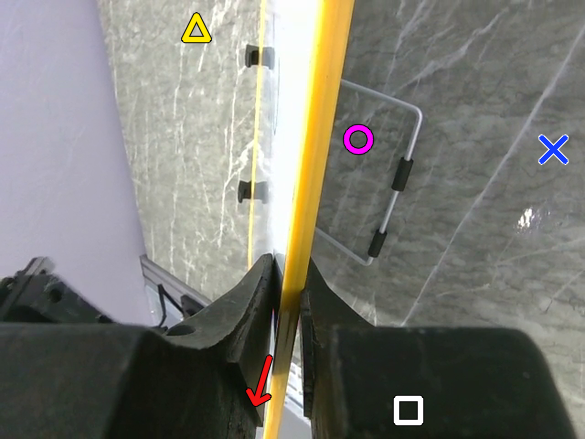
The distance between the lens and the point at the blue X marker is 217mm.
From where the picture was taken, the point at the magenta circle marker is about 315mm away.
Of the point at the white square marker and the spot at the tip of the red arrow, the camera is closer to the point at the white square marker.
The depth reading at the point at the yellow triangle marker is 436mm.
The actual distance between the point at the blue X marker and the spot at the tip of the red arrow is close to 227mm.
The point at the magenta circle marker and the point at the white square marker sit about 300mm from each other.
